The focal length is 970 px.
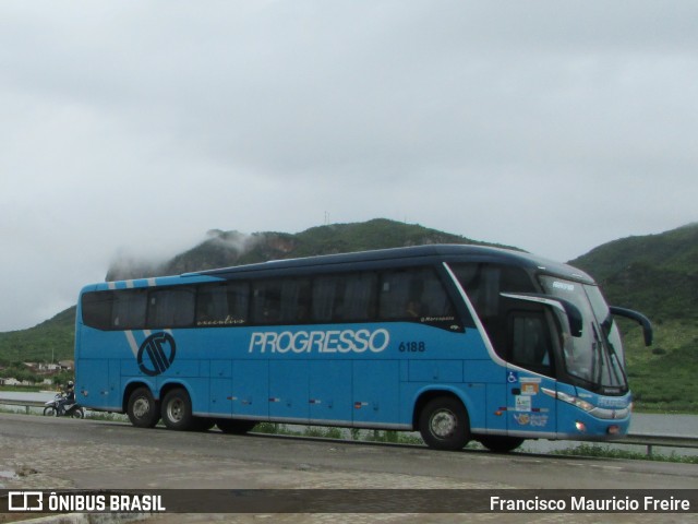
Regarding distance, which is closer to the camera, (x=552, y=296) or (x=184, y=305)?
(x=552, y=296)

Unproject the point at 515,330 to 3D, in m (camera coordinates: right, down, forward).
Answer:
(2.88, 1.18, 16.70)

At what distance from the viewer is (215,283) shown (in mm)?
22109

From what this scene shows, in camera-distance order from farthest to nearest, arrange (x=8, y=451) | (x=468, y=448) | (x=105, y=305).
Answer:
(x=105, y=305)
(x=468, y=448)
(x=8, y=451)

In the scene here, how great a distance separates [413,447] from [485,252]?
4270mm

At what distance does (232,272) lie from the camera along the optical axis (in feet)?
72.1

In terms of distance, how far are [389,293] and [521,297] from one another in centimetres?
284

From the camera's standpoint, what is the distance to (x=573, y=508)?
980 centimetres

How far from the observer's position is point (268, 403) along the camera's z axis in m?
20.9

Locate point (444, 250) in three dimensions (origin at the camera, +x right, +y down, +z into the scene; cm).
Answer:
(176, -21, 1778)

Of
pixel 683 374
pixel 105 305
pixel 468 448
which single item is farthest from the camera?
pixel 683 374

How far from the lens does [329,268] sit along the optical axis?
19688 mm

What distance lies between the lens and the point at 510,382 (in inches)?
656

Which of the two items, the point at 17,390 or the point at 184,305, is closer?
the point at 184,305

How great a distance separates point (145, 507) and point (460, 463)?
657cm

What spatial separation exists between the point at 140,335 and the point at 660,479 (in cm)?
1431

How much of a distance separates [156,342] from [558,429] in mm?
10928

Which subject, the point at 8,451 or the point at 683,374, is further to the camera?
the point at 683,374

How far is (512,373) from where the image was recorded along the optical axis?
656 inches

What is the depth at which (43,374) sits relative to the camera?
78750 millimetres

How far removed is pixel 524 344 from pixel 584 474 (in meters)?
3.64

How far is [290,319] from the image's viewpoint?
20.4 m

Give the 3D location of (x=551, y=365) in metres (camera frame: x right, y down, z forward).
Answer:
(3.41, 1.74, 16.28)
